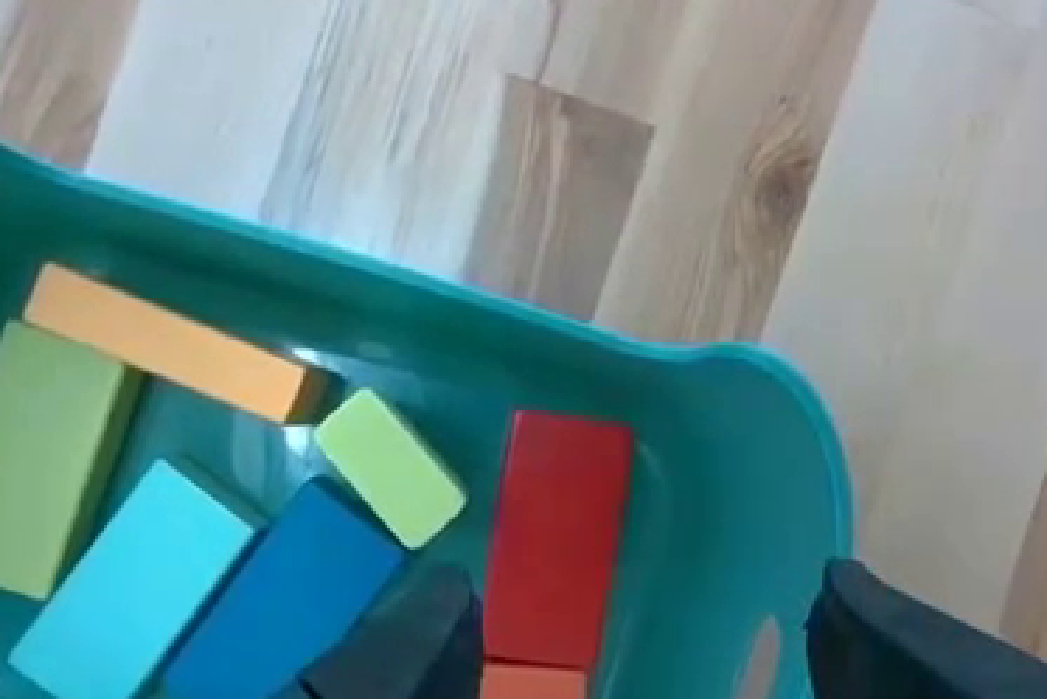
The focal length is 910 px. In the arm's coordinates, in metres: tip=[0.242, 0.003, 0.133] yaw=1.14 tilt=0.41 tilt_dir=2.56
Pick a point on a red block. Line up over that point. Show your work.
Red block: pixel (565, 481)
Going straight down, the gripper lands at: (573, 559)
Error right in the image ~ -0.002 m
Error up in the image ~ 0.019 m
Image right, in the arm's axes = (cos(yaw), sin(yaw)) = (cos(1.14), sin(1.14)) = (0.418, 0.909)
Image up, in the arm's axes = (-sin(yaw), cos(yaw)) = (-0.909, 0.418)
Move = error right * image right + error up * image up = -0.002 * (0.418, 0.909) + 0.019 * (-0.909, 0.418) = (-0.018, 0.006) m
Target = tip + move = (0.242, 0.003) + (-0.018, 0.006) = (0.224, 0.009) m
Distance to move = sqrt((-0.018)**2 + 0.006**2) = 0.019 m
Lined up before moving (within 0.02 m)? 0.019 < 0.02, so yes
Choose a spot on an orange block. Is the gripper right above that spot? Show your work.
Orange block: pixel (534, 697)
Going straight down, the gripper lands at: (573, 559)
Error right in the image ~ -0.009 m
Error up in the image ~ -0.033 m
Image right, in the arm's axes = (cos(yaw), sin(yaw)) = (cos(1.14), sin(1.14)) = (0.418, 0.909)
Image up, in the arm's axes = (-sin(yaw), cos(yaw)) = (-0.909, 0.418)
Move = error right * image right + error up * image up = -0.009 * (0.418, 0.909) + (-0.033) * (-0.909, 0.418) = (0.026, -0.022) m
Target = tip + move = (0.242, 0.003) + (0.026, -0.022) = (0.268, -0.019) m
Distance to move = sqrt(0.026**2 + (-0.022)**2) = 0.034 m
Lined up (within 0.02 m)? 0.034 >= 0.02, so no
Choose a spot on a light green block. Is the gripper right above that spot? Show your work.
Light green block: pixel (49, 428)
Going straight down, the gripper lands at: (573, 559)
Error right in the image ~ -0.122 m
Error up in the image ~ 0.031 m
Image right, in the arm's axes = (cos(yaw), sin(yaw)) = (cos(1.14), sin(1.14)) = (0.418, 0.909)
Image up, in the arm's axes = (-sin(yaw), cos(yaw)) = (-0.909, 0.418)
Move = error right * image right + error up * image up = -0.122 * (0.418, 0.909) + 0.031 * (-0.909, 0.418) = (-0.079, -0.098) m
Target = tip + move = (0.242, 0.003) + (-0.079, -0.098) = (0.163, -0.095) m
Distance to move = sqrt((-0.079)**2 + (-0.098)**2) = 0.126 m
Lined up (within 0.02 m)? 0.126 >= 0.02, so no
